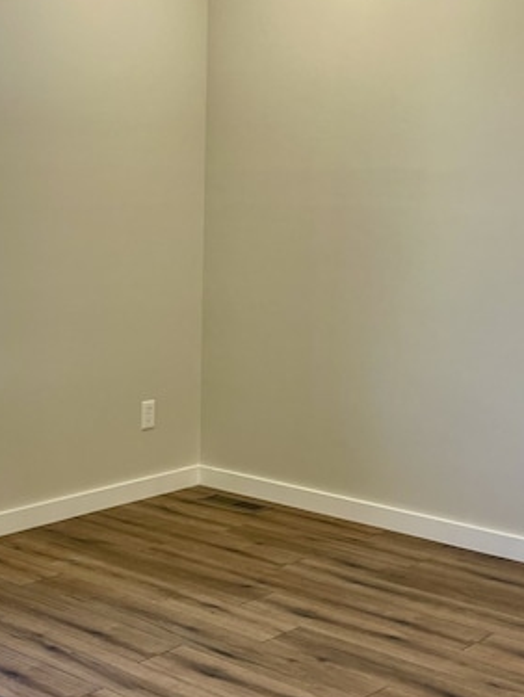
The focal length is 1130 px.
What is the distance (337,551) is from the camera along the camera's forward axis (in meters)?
4.33

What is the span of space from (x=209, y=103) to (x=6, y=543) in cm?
212

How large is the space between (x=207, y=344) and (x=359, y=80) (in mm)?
1350

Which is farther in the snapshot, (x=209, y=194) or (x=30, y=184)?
(x=209, y=194)

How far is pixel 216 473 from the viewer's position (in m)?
5.20

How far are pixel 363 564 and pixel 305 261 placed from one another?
1315mm

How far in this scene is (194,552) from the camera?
4.26 metres

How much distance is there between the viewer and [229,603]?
3.76 m

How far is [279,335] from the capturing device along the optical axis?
4.91m

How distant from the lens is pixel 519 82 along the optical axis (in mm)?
4132

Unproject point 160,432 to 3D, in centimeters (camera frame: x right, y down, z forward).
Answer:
(-46, 38, 504)

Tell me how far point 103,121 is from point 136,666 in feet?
7.57

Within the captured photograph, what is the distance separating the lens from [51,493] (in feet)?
15.0

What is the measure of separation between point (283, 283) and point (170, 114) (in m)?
0.87

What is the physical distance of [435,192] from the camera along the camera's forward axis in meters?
4.39

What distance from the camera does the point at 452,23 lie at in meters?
4.28

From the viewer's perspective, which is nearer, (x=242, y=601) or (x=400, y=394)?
(x=242, y=601)

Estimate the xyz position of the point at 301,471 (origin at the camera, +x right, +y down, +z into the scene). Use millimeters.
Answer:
(168, 531, 4897)

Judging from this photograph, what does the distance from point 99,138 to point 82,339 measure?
81cm

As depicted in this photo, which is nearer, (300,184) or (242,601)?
(242,601)

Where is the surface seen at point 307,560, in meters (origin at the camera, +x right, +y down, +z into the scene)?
(0.17, 0.79, 4.22)
